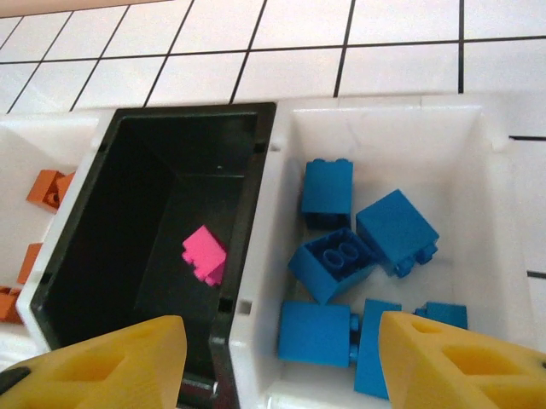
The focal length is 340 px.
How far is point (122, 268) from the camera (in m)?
0.245
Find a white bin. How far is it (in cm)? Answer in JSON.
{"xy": [438, 148], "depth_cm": 19.8}
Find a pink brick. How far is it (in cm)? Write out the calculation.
Position in the image: (203, 253)
Edge pixels: (195, 267), (221, 246)
Apparent size = sqrt((221 - 195)^2 + (267 - 246)^2) = 33 px
Real size: about 2.2 cm
Depth = focal length * real size / apparent size = 340 * 2.2 / 33 = 22.7 cm
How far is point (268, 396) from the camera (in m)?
0.172
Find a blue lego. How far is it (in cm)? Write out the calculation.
Position in the image: (391, 225)
Edge pixels: (374, 203), (420, 263)
Apparent size = sqrt((420 - 374)^2 + (263 - 203)^2) = 76 px
Real size: about 4.8 cm
Depth = focal length * real size / apparent size = 340 * 4.8 / 76 = 21.5 cm
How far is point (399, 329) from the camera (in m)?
0.078
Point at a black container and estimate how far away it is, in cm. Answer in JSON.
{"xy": [173, 170], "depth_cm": 28.8}
